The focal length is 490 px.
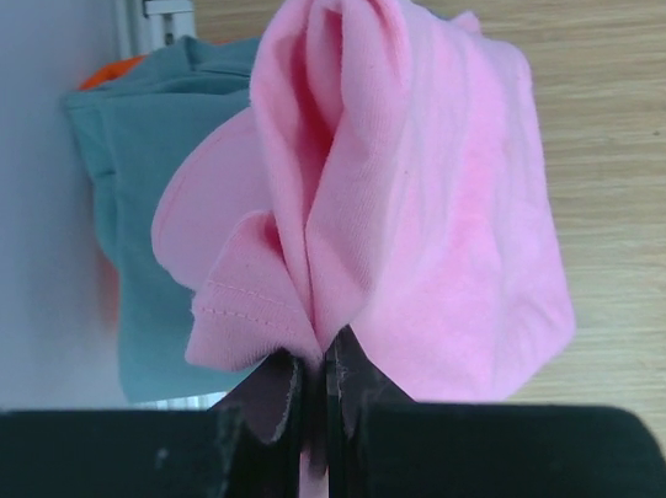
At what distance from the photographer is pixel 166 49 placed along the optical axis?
1.051 feet

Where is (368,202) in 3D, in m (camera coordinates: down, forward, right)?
(-0.010, 0.109, 0.008)

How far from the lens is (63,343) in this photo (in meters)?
0.295

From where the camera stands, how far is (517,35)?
1.107 ft

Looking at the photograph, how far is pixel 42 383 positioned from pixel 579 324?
361mm

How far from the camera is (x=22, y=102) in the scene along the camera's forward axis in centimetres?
27.1

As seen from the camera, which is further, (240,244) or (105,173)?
(105,173)

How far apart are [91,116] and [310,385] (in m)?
0.285

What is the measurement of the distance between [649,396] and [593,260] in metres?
0.115

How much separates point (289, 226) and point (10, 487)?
8.6cm

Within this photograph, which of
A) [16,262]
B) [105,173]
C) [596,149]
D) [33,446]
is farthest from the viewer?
[596,149]

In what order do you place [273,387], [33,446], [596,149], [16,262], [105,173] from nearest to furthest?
1. [33,446]
2. [273,387]
3. [16,262]
4. [105,173]
5. [596,149]

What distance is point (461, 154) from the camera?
191mm

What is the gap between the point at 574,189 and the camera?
346 mm

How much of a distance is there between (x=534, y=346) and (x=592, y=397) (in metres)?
0.156

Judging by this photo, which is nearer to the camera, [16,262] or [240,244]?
[240,244]

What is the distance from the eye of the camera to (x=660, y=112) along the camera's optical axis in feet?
1.106

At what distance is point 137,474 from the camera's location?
0.030 metres

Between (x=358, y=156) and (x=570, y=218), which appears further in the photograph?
(x=570, y=218)

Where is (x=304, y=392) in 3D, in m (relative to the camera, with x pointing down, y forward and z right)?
(0.026, 0.086, -0.005)

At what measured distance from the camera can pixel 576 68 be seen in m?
0.337

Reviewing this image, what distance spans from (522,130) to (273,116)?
172 mm

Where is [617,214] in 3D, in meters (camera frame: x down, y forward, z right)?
(-0.025, 0.346, 0.204)
